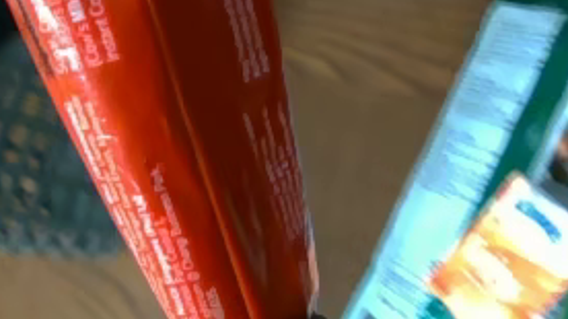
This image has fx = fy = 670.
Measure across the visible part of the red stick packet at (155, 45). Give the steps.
True size ≈ 2.8 cm
Endpoints: (48, 88), (271, 0)
Size in the image = √((271 - 48)² + (88 - 0)²) = 240 px
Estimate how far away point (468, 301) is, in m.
0.313
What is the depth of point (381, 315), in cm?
37.7
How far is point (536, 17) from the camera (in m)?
0.369
